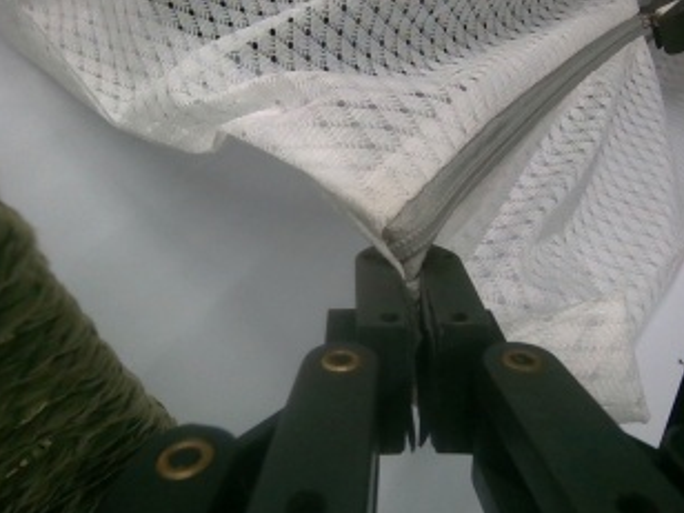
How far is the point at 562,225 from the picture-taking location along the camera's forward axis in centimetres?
18.4

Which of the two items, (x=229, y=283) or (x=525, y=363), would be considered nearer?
(x=525, y=363)

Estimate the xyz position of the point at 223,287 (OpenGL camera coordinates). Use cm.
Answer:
(-4.1, -1.1, -16.6)

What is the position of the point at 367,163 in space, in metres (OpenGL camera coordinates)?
(0.006, 0.023, -0.120)

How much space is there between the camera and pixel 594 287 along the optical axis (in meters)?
0.180

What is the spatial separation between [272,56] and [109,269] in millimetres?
88

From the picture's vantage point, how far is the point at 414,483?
0.451ft

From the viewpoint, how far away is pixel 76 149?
191 mm

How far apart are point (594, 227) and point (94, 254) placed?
0.621 ft

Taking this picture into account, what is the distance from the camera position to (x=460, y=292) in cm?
8.9

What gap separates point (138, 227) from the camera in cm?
17.5

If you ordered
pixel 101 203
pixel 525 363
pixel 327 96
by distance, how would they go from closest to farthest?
pixel 525 363, pixel 327 96, pixel 101 203

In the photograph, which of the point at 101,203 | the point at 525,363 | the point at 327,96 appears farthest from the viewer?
the point at 101,203

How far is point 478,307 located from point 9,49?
0.799 feet

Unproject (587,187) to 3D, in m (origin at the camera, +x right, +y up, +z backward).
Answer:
(0.102, 0.029, -0.196)

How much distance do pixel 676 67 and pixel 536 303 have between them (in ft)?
0.768

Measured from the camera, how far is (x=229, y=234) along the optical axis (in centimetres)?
17.9

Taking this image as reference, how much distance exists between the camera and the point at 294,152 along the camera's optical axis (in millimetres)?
122

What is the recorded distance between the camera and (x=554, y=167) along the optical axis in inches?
7.03

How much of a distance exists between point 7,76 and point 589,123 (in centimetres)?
24.6

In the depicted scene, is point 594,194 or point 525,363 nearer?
point 525,363

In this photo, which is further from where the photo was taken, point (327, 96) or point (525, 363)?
point (327, 96)
